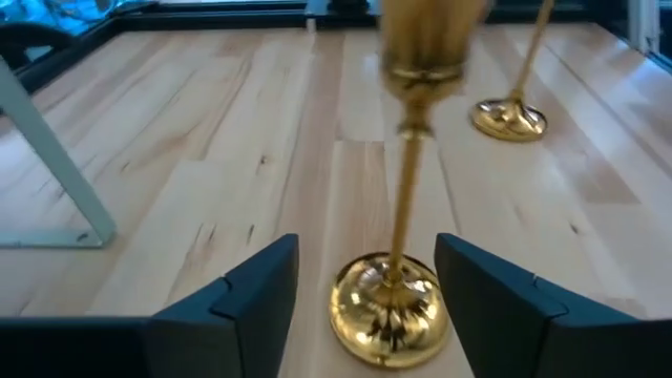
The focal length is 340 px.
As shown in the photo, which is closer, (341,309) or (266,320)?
(266,320)

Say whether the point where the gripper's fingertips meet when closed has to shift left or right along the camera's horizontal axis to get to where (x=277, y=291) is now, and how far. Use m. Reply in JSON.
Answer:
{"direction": "left", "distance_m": 0.024}

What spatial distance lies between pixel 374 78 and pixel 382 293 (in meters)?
0.297

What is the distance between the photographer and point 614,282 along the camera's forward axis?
0.200 m

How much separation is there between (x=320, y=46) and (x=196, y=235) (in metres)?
0.352

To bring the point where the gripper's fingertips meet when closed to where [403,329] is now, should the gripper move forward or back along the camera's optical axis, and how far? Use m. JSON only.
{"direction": "forward", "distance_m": 0.065}

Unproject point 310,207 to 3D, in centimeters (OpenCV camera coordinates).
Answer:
(-2.1, 1.1, 25.5)

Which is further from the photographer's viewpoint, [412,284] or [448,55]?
[412,284]

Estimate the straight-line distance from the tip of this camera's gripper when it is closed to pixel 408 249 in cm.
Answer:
12.2

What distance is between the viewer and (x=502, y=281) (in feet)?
0.232

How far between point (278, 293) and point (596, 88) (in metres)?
0.436

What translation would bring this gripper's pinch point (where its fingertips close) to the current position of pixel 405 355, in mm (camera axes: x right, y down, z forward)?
(24, 63, 60)

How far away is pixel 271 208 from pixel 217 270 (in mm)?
60

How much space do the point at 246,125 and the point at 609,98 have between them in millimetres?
380

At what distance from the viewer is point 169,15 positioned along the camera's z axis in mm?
558

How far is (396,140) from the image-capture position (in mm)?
313

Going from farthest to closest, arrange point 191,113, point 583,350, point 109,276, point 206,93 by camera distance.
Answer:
point 206,93 > point 191,113 > point 109,276 > point 583,350

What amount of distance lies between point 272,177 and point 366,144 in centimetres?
9.2

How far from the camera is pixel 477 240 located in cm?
22.7

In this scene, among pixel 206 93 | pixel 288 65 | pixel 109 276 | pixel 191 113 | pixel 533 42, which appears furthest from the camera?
pixel 288 65

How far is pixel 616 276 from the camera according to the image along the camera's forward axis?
203 mm

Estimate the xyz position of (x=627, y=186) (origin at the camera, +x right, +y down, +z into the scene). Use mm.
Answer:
(222, -5, 258)

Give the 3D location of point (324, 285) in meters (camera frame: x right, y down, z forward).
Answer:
(-0.008, 0.057, 0.208)

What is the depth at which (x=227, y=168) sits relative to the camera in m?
0.293

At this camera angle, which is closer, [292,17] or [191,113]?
[191,113]

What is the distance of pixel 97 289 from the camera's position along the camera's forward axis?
0.211 m

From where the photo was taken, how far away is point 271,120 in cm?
34.8
